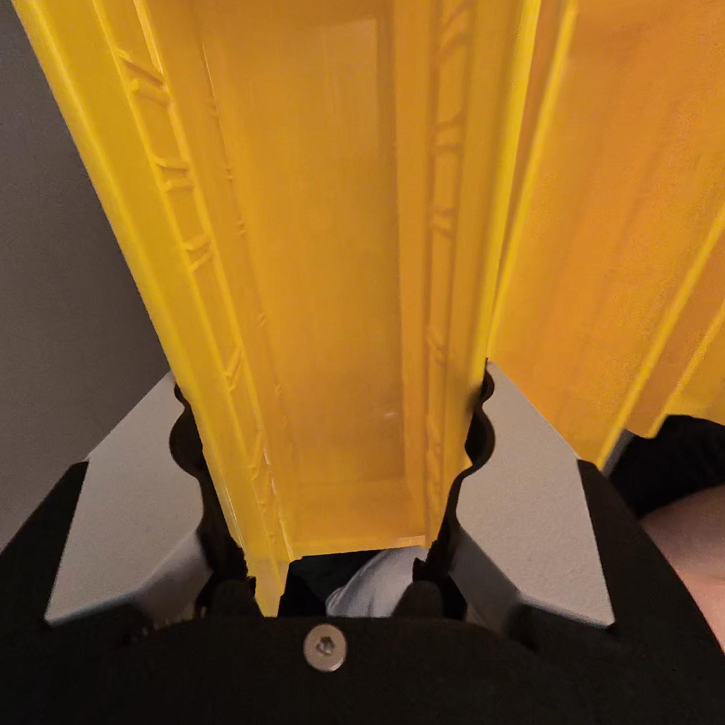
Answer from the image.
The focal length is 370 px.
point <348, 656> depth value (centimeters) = 4.7
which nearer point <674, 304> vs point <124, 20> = point <124, 20>
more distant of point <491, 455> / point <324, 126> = point <324, 126>
